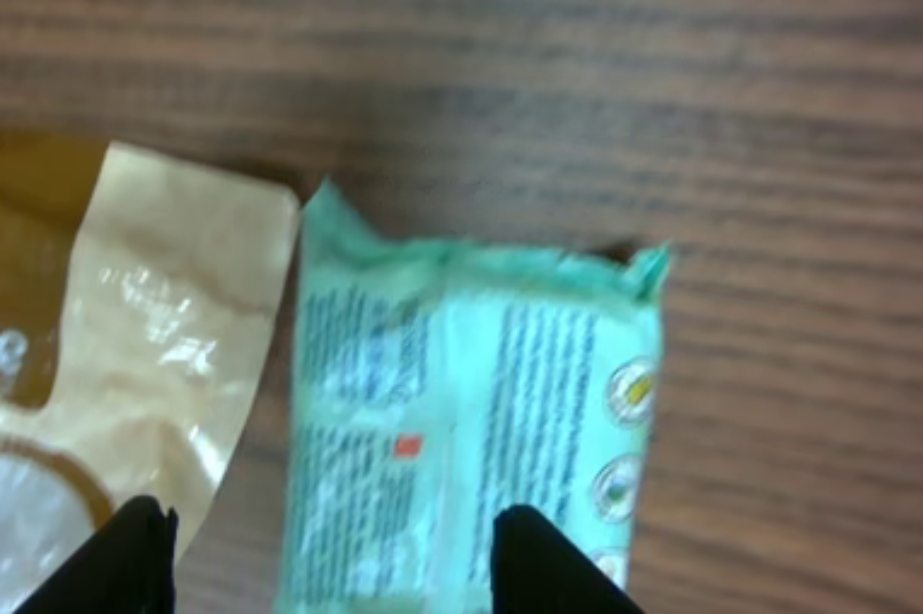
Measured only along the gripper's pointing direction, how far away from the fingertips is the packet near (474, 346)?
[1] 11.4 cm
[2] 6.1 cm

2

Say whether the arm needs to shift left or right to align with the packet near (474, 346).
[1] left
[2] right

2

